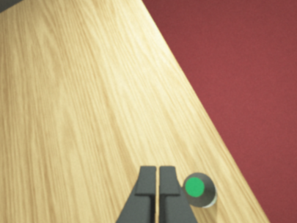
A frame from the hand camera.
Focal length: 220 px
As for the bottle at (198,189) and point (97,30), the farther away is point (97,30).
As for point (292,23) and point (189,129), the farther away is point (292,23).
As for point (209,89) and point (35,14), the farther away is point (209,89).
As for point (8,66) and point (25,145), the farther away is point (8,66).
The direct distance between point (97,30) and the bottle at (198,189) works out to 74.2 centimeters.
